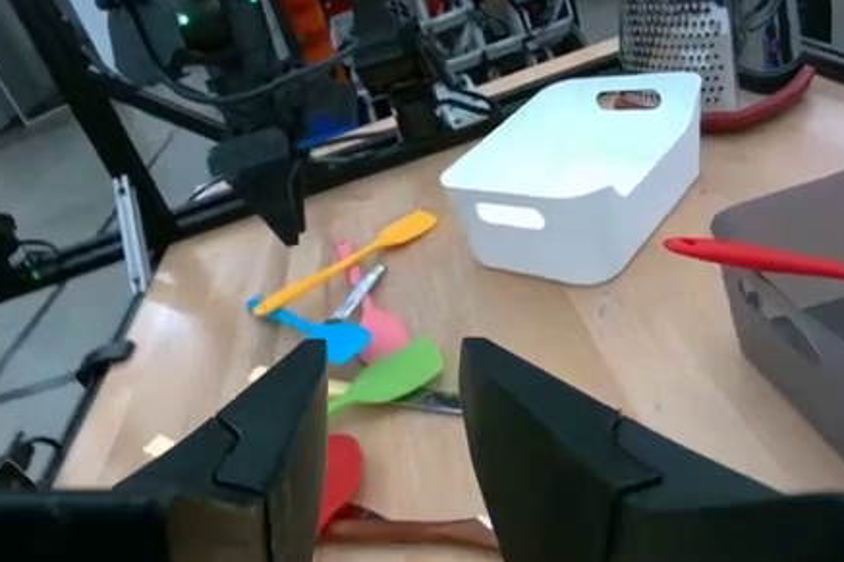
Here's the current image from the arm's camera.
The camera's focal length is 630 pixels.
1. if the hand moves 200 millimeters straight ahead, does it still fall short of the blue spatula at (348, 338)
Yep
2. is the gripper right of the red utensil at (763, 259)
Nope
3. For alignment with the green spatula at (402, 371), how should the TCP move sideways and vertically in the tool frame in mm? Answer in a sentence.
Move the gripper 38 millimeters right and 171 millimeters down.
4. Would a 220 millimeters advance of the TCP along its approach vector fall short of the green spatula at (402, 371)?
Yep
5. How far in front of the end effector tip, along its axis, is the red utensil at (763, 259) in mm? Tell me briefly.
About 170 millimeters.
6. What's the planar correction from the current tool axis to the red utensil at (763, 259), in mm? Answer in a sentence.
In gripper coordinates, pointing the fingers straight at the red utensil at (763, 259) calls for a shift of 188 millimeters right and 45 millimeters down.
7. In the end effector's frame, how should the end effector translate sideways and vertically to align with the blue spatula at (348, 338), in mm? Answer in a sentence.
In gripper coordinates, pointing the fingers straight at the blue spatula at (348, 338) calls for a shift of 1 millimeter right and 160 millimeters down.
